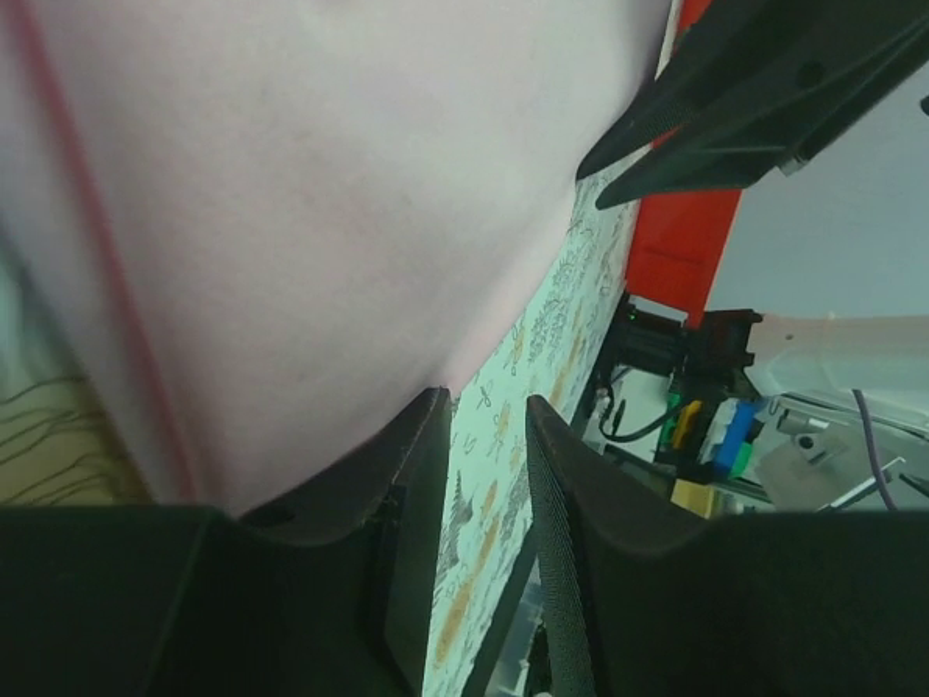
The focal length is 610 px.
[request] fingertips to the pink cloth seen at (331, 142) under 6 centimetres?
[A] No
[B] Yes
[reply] A
